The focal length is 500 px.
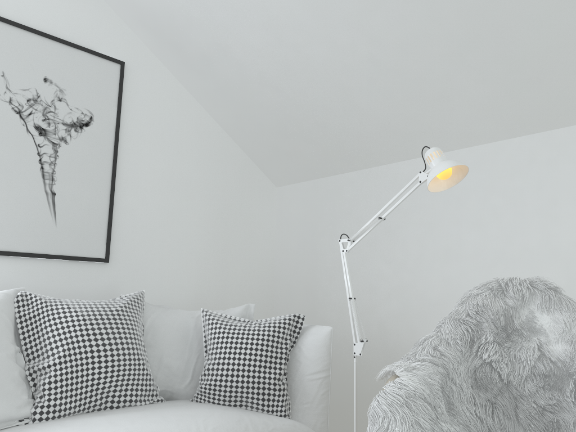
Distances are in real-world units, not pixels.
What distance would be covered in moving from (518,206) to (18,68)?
7.72 feet

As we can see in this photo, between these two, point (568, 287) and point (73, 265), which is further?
point (73, 265)

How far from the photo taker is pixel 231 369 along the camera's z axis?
1.98 metres

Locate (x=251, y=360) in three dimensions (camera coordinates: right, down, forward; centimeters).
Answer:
(-14, 58, 199)

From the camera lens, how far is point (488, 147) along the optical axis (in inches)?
93.0

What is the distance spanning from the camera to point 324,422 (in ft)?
6.48

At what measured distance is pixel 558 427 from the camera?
1.42m

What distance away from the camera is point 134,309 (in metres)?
2.09

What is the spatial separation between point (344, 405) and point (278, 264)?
974mm

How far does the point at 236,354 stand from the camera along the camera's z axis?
6.56 ft

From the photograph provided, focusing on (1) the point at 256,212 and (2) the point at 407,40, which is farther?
(1) the point at 256,212

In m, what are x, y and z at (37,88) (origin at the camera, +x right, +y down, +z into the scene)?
(-1.17, -0.60, 2.34)

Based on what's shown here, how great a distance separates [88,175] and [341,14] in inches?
56.0

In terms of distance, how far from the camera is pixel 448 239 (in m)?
2.45

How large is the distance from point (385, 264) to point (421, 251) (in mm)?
227

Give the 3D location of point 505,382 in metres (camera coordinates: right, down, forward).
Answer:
(0.67, 0.51, 1.54)

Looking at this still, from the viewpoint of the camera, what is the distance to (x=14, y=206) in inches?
87.3

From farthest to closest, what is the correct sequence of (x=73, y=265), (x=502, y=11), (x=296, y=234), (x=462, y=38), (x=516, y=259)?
(x=296, y=234), (x=73, y=265), (x=516, y=259), (x=462, y=38), (x=502, y=11)

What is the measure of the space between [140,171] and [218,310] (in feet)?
2.94

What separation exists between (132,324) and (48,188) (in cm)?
81

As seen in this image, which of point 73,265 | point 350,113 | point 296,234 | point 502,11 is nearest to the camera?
point 502,11

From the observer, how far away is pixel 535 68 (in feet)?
6.48
